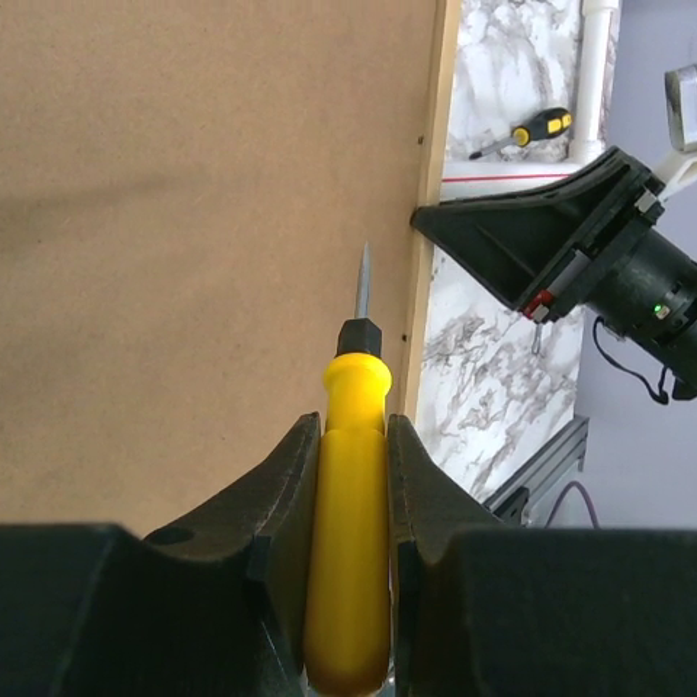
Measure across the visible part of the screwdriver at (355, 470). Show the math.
Actual size ≈ 1.2 cm
Endpoints: (318, 470), (386, 470)
Size in pixels = 386 − 318 = 68 px
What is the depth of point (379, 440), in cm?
12.7
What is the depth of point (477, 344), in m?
0.53
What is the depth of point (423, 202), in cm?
34.6
